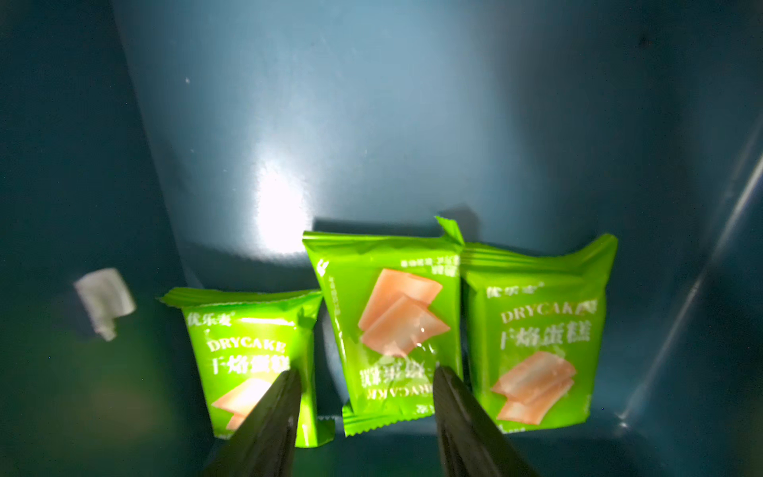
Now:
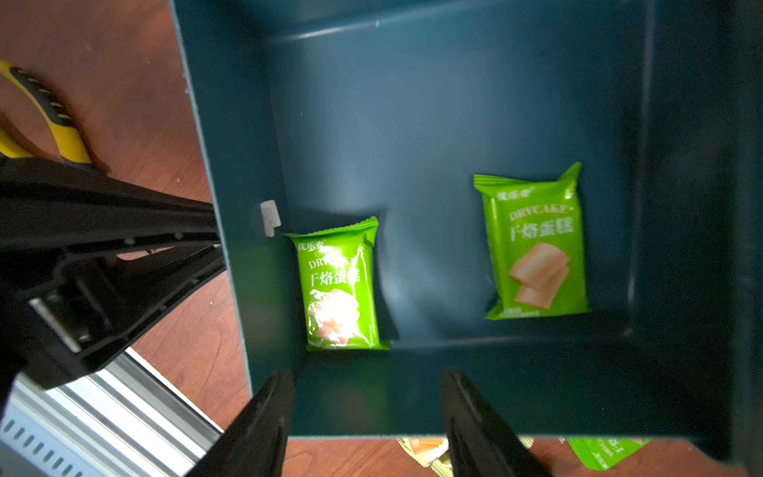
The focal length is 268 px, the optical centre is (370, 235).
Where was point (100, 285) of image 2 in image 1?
moved
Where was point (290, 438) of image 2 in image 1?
on the gripper
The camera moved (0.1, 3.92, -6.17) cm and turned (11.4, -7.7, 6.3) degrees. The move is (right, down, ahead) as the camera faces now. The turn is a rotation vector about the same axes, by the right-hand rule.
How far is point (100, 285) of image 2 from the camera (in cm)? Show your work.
In image 1: it moved, so can't triangulate
Depth: about 11.3 cm
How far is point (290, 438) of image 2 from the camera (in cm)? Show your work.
In image 1: it moves with the camera, so can't triangulate
Depth: about 6.8 cm
